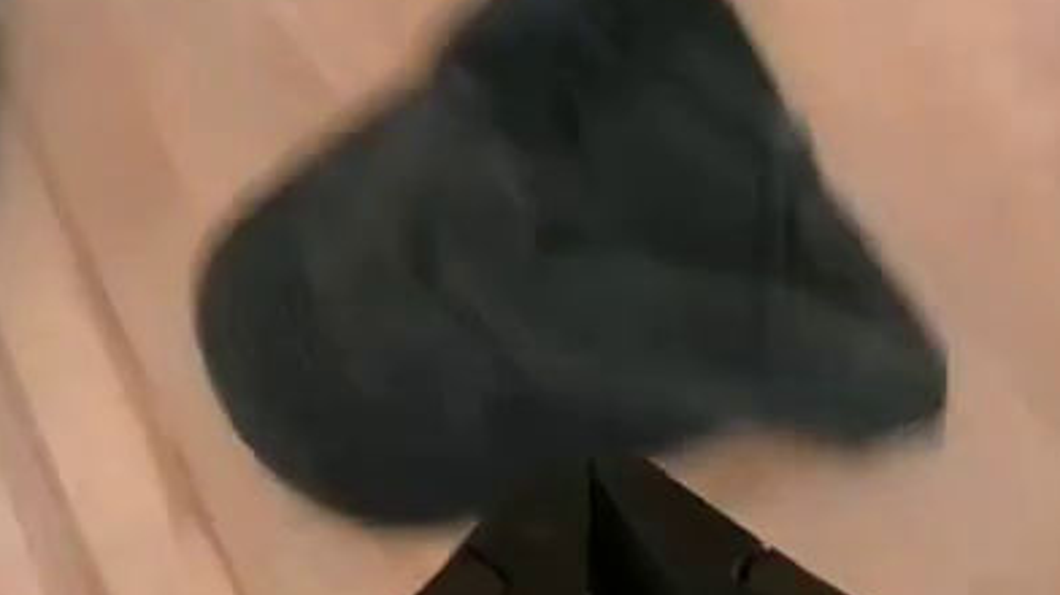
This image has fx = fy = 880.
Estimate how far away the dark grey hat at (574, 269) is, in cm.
28.7
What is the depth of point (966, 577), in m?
0.24
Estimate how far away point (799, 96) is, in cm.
27.7
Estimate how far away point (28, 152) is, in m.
0.36
